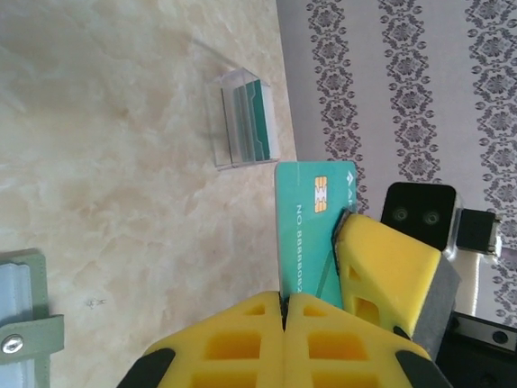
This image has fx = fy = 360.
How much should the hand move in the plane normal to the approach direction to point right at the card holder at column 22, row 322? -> left: 15.1 cm; down: 8.9 cm
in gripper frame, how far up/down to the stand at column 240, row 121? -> down: 4.7 cm
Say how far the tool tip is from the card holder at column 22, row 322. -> 19.0 cm
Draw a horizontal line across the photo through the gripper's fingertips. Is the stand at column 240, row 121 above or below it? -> above
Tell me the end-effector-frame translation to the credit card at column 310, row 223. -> right: 0.7 cm; up: 1.5 cm; forward: 1.9 cm
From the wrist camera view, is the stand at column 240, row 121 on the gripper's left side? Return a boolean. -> true
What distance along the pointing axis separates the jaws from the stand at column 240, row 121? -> 33.8 cm
